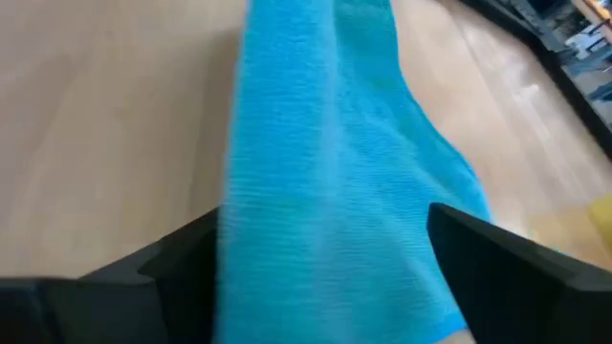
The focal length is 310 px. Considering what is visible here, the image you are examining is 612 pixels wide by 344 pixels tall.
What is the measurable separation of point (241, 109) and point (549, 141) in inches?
15.01

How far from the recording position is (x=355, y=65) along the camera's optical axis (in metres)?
0.194

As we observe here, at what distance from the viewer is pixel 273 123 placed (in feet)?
0.336

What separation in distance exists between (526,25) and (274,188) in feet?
2.051

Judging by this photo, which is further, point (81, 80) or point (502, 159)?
point (502, 159)

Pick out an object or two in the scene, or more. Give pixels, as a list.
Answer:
- towel [325,172]

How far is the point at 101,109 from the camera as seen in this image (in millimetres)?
110

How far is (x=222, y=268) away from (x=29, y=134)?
75mm

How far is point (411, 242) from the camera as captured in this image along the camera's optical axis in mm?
139

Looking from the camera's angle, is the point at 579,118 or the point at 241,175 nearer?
the point at 241,175

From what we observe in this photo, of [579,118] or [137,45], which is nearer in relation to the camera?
[137,45]

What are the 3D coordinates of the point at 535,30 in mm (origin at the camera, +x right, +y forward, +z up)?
(392, 528, 244)

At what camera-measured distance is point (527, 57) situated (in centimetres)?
49.9

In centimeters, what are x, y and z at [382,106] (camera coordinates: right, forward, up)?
(4.5, 18.5, 3.9)

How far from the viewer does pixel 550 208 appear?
25.5cm

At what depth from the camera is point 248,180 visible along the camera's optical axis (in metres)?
0.092

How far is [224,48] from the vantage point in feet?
0.519

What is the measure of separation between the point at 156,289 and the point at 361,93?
0.508 ft
